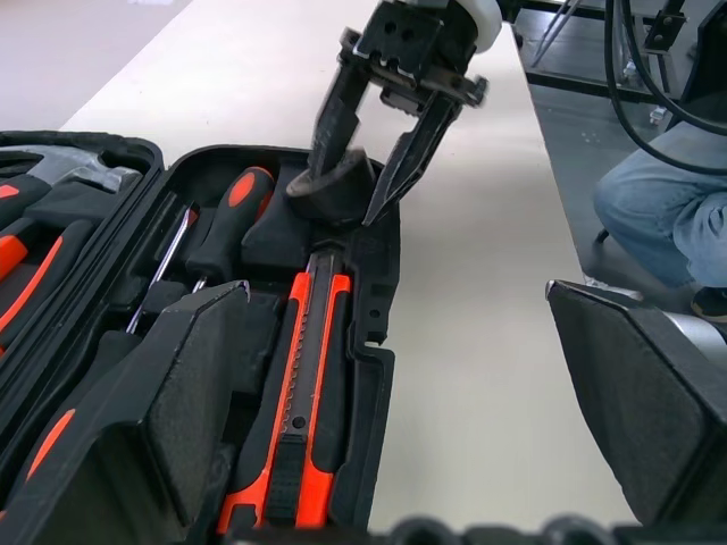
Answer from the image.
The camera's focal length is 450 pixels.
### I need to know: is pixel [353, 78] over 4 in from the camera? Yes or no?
yes

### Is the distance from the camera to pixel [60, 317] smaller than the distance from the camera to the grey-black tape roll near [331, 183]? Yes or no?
yes

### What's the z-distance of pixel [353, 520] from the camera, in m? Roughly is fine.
around 0.15 m

